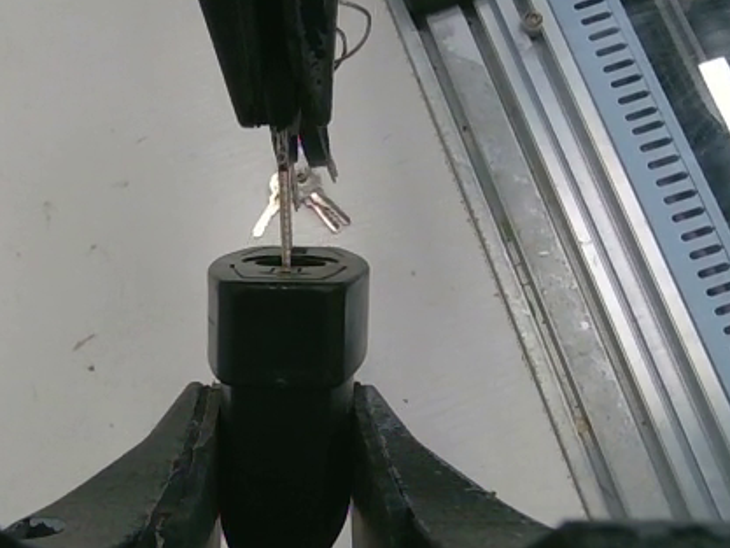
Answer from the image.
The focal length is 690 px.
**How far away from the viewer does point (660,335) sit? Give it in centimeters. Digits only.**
38.2

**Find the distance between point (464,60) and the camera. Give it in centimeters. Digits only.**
42.6

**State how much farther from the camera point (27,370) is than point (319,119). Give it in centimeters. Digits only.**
25.1

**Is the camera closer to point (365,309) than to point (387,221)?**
yep

